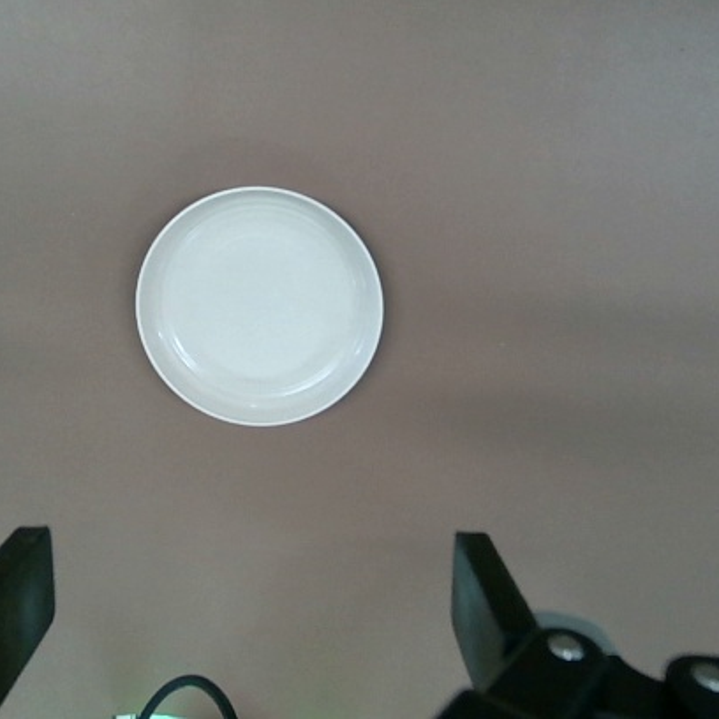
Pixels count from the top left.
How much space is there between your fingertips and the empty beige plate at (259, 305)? 0.407 meters
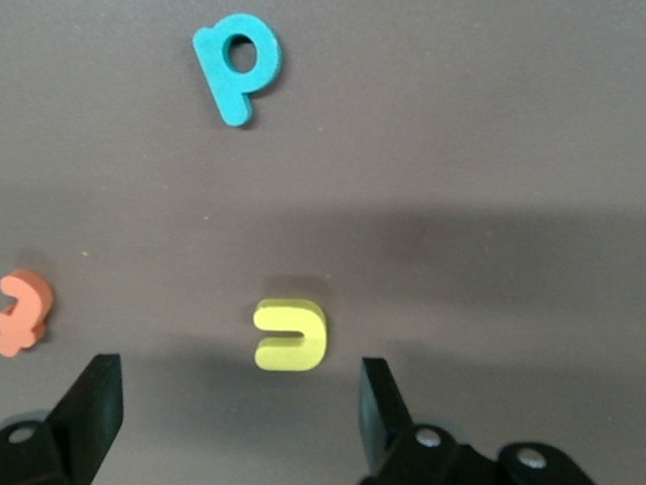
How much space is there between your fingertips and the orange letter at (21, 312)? 0.085 meters
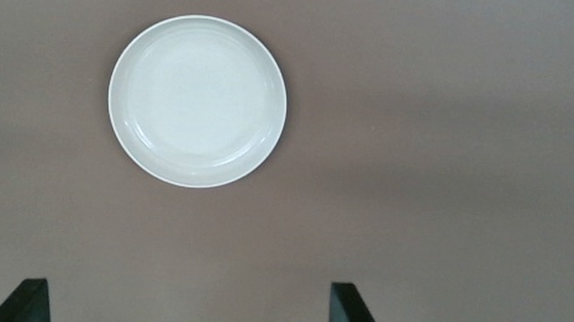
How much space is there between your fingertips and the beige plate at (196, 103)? 0.396 meters
